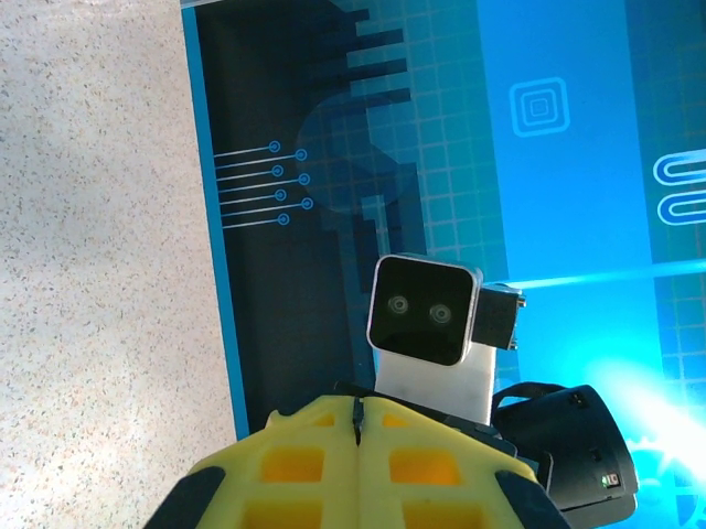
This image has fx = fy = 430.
<question>From the camera's point of view, is point x=457, y=403 or point x=351, y=197 farther away? Tell me briefly.</question>
<answer>Point x=351, y=197 is deeper.</answer>
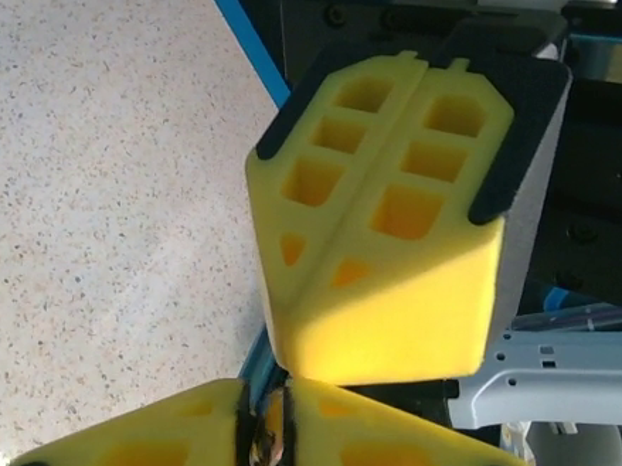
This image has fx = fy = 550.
<question>From the camera's point of view, is point x=595, y=63 or point x=621, y=374 farther away? Tell me briefly.</question>
<answer>Point x=621, y=374 is deeper.</answer>
